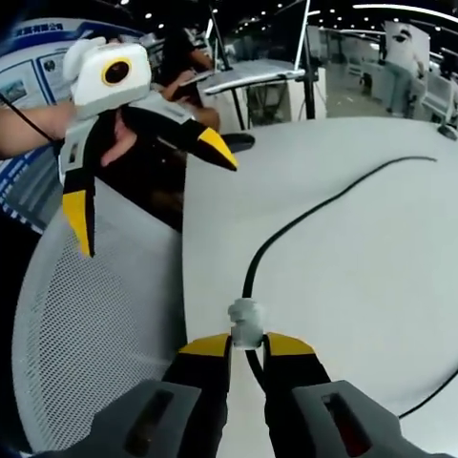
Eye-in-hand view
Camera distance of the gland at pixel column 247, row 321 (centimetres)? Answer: Estimated at 10.9 centimetres.
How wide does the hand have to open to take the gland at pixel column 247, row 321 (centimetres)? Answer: Close to 1.8 centimetres.
